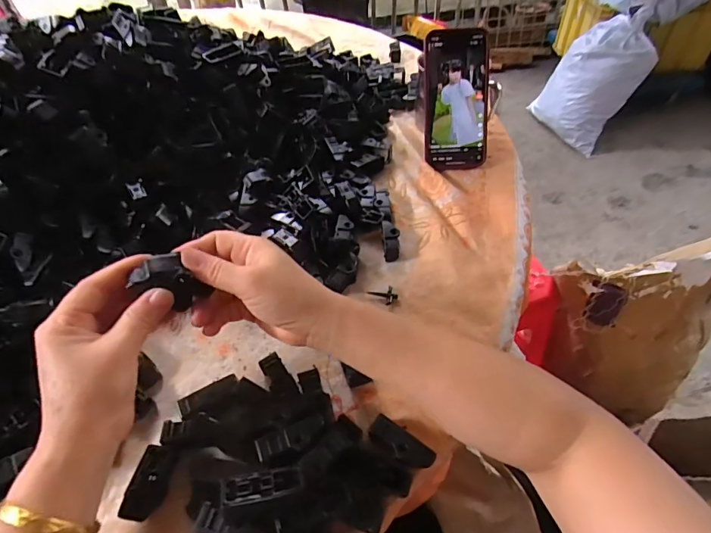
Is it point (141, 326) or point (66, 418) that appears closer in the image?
point (66, 418)

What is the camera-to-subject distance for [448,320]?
0.396 meters

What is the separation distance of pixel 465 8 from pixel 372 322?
1905 mm

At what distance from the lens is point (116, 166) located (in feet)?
1.431

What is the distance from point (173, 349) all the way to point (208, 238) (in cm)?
13.2

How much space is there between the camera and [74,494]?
0.806ft

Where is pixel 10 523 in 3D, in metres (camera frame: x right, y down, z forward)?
(-0.187, 0.140, 0.233)

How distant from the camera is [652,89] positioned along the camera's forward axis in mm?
1336

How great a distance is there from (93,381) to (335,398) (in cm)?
17.7

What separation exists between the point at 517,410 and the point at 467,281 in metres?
0.148

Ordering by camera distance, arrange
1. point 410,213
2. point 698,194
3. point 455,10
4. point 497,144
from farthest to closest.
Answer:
point 455,10 → point 698,194 → point 497,144 → point 410,213

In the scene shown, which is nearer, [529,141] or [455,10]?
[529,141]

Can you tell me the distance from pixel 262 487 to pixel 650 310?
0.628 m

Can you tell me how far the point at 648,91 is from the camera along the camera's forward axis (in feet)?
4.364

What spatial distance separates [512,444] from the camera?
0.989 feet

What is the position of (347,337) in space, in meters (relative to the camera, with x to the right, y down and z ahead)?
(-0.005, 0.051, 0.306)

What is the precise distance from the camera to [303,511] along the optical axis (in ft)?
0.885

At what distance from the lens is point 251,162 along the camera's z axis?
1.598 ft

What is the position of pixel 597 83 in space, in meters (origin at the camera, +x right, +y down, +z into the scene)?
(0.724, -0.548, 1.282)

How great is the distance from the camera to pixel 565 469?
0.291 meters

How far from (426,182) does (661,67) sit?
4.246 ft

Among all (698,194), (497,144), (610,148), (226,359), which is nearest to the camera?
(226,359)

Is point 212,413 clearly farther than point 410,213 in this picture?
No
